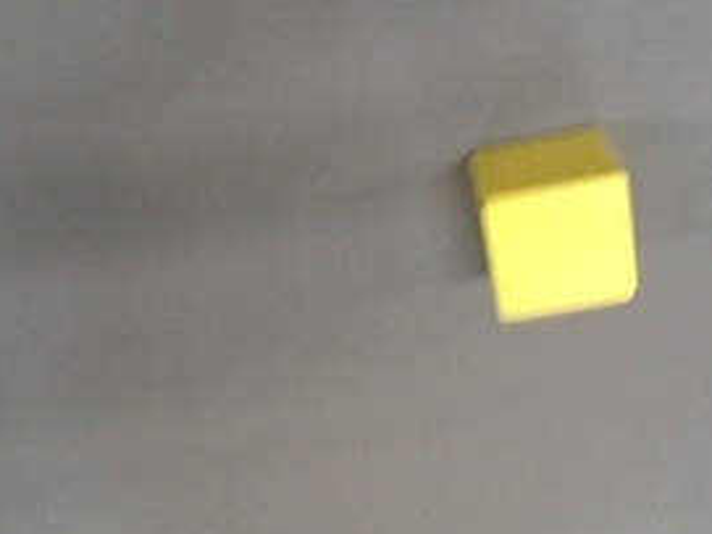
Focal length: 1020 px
The 3D distance between the spot at (40, 332) and the spot at (340, 101) comes to seventeen centimetres.
Of the spot at (340, 101) and the spot at (161, 530), the lower depth value goes to the spot at (340, 101).
Relative to the camera, the spot at (40, 332) sits at a depth of forty-three centimetres.
In terms of distance to the camera, between the spot at (329, 117) and the spot at (421, 409) the larger belongs to the spot at (421, 409).
From the viewpoint of this photo, the spot at (345, 243) is forty-one centimetres away.
The distance between the camera and the spot at (93, 356) comes out to forty-four centimetres.
